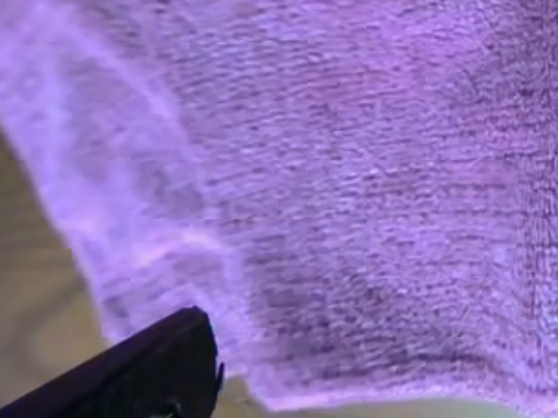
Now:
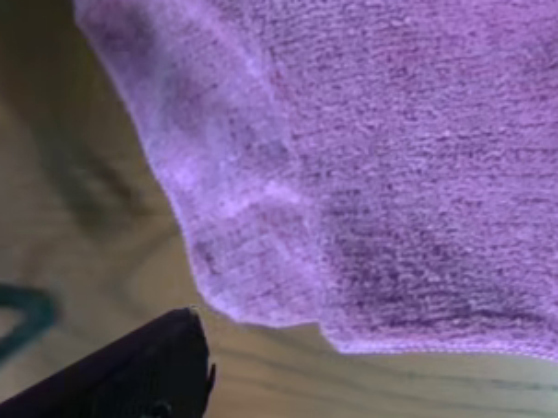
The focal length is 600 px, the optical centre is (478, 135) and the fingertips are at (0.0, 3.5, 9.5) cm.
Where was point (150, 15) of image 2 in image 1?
[41, 53]
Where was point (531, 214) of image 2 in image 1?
[466, 252]
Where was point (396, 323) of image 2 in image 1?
[330, 375]
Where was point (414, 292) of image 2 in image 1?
[348, 340]
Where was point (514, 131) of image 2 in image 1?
[444, 167]
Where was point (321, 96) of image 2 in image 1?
[237, 138]
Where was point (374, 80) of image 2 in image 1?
[295, 118]
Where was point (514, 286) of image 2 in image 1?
[452, 326]
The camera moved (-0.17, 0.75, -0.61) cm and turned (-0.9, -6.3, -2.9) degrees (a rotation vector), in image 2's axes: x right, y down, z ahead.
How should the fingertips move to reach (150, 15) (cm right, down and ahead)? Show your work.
Same point in image 1: (41, 53)
Lens distortion: small
With the camera's turn undone = (41, 53) rotated by (0.9, 6.3, 2.9) degrees = (138, 30)
Parallax in y = 30 - 15 = 15 px
Pixels from centre = 30 - 135 = -105 px
Depth = (focal length * move down - pixels from centre * move ahead) / parallax = (600 * 0.75 - (-105) * (-0.61)) / 15 = (450 - 64.05) / 15 = 385.95 / 15 = 25.7 cm
Right of the camera: about -14.2 cm
Down from the camera: about -5.2 cm
Offset = (right, down, depth) - fingertips = (-14.2, -5.2, 25.7) - (0.0, 3.5, 9.5) = (-14.2, -8.7, 16.2) cm
Between the fingers? no
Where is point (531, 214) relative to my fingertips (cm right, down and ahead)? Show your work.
Same point in image 1: (466, 252)
Lens distortion: small
With the camera's turn undone = (466, 252) rotated by (0.9, 6.3, 2.9) degrees = (526, 244)
Parallax in y = 244 - 214 = 30 px
Pixels from centre = 244 - 135 = 109 px
Depth = (focal length * move down - pixels from centre * move ahead) / parallax = (600 * 0.75 - 109 * (-0.61)) / 30 = (450 - (-66.49)) / 30 = 516.49 / 30 = 17.2 cm
Right of the camera = (x - centre x) * depth / focal length = (531 - 478) * 17.2 / 600 = 1.5 cm
Down from the camera = (y - centre y) * depth / focal length = (214 - 135) * 17.2 / 600 = 2.3 cm
Offset = (right, down, depth) - fingertips = (1.5, 2.3, 17.2) - (0.0, 3.5, 9.5) = (1.5, -1.2, 7.7) cm
Between the fingers? no
